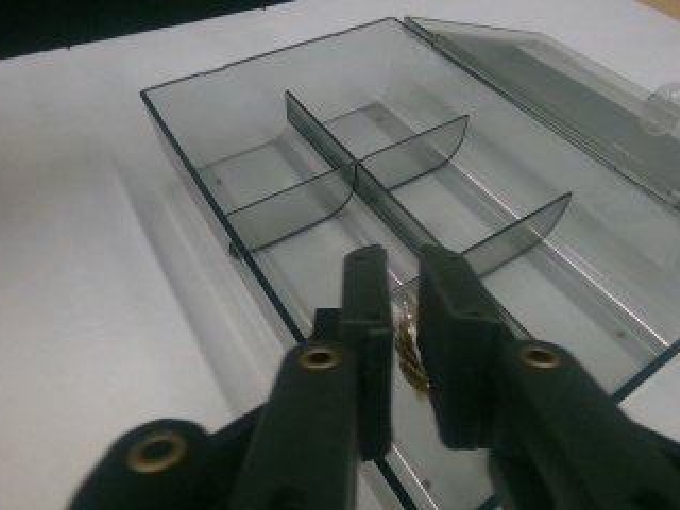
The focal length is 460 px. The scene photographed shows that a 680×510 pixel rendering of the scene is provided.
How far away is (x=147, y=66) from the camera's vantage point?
0.28m

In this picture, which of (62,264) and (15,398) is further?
(62,264)

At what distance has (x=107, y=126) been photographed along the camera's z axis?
24.3 cm

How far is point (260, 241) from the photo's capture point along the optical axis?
18.3cm

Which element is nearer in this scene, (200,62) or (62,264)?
(62,264)

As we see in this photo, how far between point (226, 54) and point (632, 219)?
24.7cm

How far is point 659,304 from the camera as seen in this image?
0.543 feet

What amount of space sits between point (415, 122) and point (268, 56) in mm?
82

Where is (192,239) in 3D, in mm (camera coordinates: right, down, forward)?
(-62, -7, 195)

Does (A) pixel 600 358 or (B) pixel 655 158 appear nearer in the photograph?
(A) pixel 600 358

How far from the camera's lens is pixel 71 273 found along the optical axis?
0.601ft

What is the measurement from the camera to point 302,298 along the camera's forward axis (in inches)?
6.90

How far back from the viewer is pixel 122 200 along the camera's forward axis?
20.9cm

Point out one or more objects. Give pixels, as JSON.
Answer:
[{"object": "small gold twisted ring", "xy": [411, 347]}]

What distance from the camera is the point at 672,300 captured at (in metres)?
0.16

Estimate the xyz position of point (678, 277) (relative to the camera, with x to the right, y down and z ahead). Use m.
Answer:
(0.115, 0.008, 0.154)

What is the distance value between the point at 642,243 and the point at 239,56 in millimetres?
246

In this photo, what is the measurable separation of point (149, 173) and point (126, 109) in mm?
58
